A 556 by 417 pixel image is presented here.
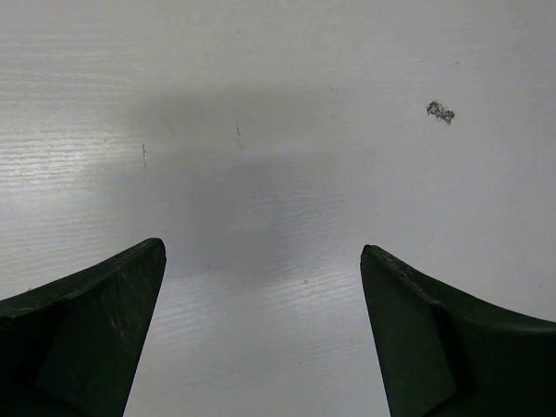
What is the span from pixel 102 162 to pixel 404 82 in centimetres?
23.1

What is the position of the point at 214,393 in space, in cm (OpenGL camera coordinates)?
(-4.9, -14.3, -27.8)

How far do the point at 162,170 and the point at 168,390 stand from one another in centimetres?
16.2

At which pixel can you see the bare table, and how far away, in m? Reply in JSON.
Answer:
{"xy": [262, 252], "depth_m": 0.272}

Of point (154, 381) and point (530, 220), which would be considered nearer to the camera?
point (154, 381)

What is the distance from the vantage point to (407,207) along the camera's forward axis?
308 millimetres

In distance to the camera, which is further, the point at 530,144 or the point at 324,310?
the point at 530,144

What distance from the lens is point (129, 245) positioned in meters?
0.240

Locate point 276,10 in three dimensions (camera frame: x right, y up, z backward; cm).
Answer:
(-0.1, 13.5, -24.7)

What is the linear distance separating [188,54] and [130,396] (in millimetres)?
240

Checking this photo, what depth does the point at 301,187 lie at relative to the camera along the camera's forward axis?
27.3 cm

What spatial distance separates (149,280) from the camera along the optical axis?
0.134 meters

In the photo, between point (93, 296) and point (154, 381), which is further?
point (154, 381)

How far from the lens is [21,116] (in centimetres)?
20.9

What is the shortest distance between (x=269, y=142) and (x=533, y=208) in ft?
0.922

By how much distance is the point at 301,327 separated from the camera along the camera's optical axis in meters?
0.293

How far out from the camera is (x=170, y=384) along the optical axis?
0.265 metres

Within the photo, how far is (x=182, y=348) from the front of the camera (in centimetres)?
26.4
